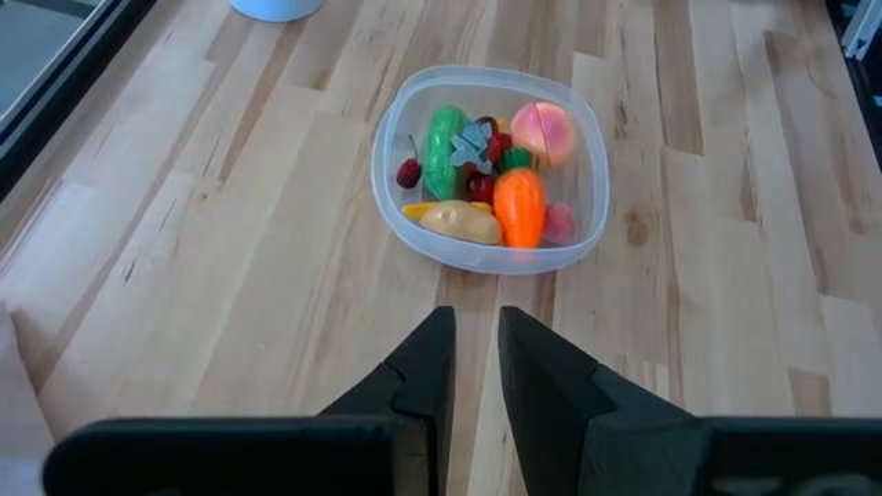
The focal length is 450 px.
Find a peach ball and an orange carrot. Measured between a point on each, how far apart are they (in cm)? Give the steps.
Peach ball: at (543, 130), depth ≈ 33.9 cm
Orange carrot: at (518, 193), depth ≈ 31.5 cm
Offset across the image ≈ 5.7 cm
Depth offset = 33.9 - 31.5 = 2.4 cm
Straight-line distance = sqrt(offset across the image^2 + depth offset^2) = sqrt(5.7^2 + 2.4^2) = 6.2 cm
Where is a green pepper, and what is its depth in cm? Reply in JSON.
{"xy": [448, 117], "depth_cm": 34.9}
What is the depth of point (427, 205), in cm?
31.9
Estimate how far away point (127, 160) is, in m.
0.34
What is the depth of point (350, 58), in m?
0.41
